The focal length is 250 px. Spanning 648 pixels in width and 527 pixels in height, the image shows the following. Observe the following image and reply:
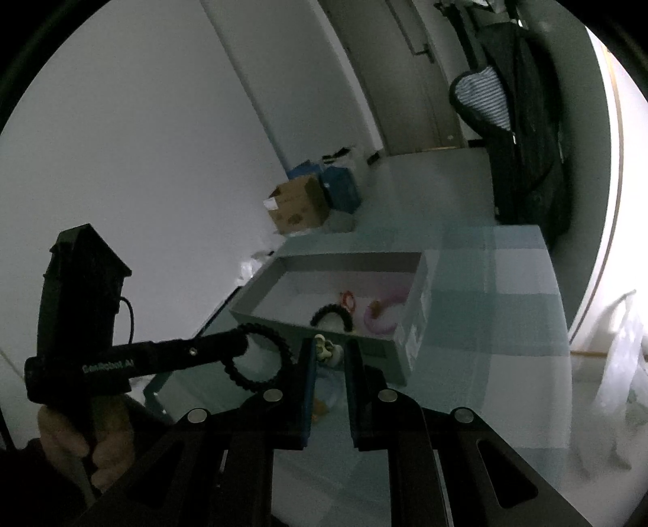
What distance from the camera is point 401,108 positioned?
5.855ft

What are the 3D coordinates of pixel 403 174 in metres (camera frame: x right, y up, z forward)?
(0.537, 0.784, 1.654)

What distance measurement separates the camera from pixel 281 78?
1172 millimetres

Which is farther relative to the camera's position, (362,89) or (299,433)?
(362,89)

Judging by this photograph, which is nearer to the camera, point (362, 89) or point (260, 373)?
point (260, 373)

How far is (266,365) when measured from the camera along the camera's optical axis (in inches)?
9.50

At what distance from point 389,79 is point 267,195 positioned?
64.47 inches

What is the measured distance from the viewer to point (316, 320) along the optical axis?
0.793 ft

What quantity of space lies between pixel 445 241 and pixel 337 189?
1085 millimetres

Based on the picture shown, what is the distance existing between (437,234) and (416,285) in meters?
0.165

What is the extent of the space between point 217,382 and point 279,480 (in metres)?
0.139

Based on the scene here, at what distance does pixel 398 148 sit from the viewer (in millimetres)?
2098

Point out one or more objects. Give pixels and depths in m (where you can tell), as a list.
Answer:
- clear plastic bag (619, 364)
- small pale charm (325, 348): 0.117 m
- cardboard box (297, 204): 1.102 m

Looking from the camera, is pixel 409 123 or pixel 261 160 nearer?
pixel 261 160

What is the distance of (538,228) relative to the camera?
0.230 meters

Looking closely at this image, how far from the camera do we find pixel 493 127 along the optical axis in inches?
11.57

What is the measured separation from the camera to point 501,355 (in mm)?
153

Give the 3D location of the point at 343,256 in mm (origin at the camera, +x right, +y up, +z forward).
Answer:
(13, 25, 241)
